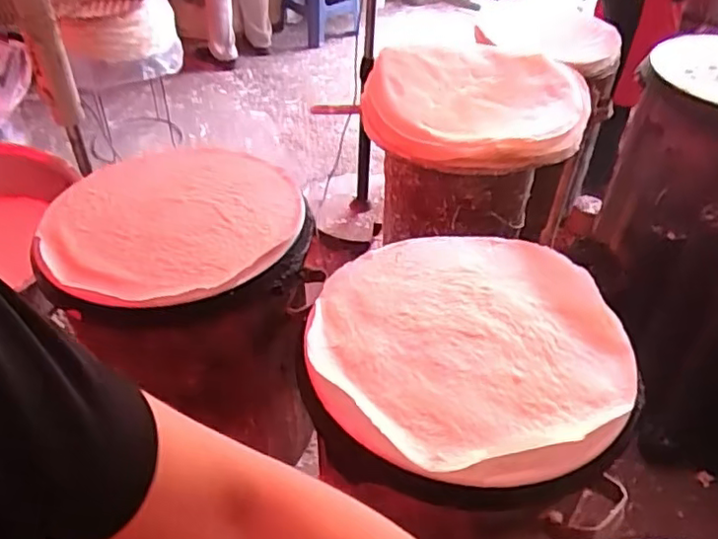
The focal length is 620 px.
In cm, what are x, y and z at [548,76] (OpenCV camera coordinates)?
(35.5, -36.1, 116.2)

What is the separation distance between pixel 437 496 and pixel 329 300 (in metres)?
0.279

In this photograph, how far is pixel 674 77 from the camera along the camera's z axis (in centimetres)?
135.3

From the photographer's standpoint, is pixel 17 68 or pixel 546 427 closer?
pixel 546 427

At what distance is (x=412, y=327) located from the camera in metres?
0.740

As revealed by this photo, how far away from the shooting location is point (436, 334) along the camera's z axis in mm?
729

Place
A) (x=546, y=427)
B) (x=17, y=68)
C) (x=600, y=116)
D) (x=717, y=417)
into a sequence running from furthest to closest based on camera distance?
(x=17, y=68)
(x=600, y=116)
(x=717, y=417)
(x=546, y=427)

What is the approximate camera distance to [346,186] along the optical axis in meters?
2.325

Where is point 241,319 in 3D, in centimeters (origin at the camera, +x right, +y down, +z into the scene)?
(-17.4, 7.3, 91.4)

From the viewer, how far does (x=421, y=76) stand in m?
1.146

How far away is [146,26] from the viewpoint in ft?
7.180

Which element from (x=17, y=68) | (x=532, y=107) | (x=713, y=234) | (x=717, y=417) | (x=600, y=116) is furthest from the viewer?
(x=17, y=68)

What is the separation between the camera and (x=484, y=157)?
1004 mm

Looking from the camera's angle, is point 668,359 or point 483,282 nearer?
point 483,282

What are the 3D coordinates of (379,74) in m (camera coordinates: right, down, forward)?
(0.035, -0.339, 1.079)

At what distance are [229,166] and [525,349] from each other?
1.844ft

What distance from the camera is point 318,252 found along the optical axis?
2050 mm

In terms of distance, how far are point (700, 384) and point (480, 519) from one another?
36.41 inches

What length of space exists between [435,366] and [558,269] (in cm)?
23.0

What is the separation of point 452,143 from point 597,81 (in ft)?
2.876

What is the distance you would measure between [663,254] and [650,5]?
116.0 cm

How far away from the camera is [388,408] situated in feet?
2.154

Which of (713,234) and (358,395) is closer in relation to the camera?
(358,395)
